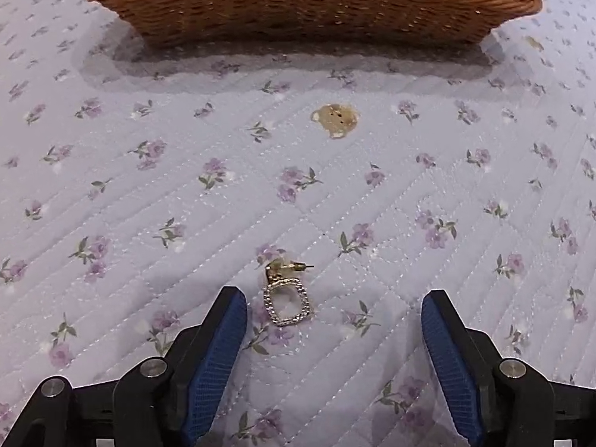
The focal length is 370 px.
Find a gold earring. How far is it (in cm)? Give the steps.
Pixel: (277, 272)
Edge pixels: (263, 292), (306, 292)
Size in the image = 306 - 263 = 43 px
Actual size ≈ 1.5 cm
Depth = focal length * actual size / size in the image = 370 * 1.5 / 43 = 12.9 cm
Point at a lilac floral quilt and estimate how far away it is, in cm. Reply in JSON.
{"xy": [69, 188], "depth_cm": 12.7}
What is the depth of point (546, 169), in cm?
18.0
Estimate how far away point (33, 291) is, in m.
0.099
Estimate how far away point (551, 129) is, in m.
0.202
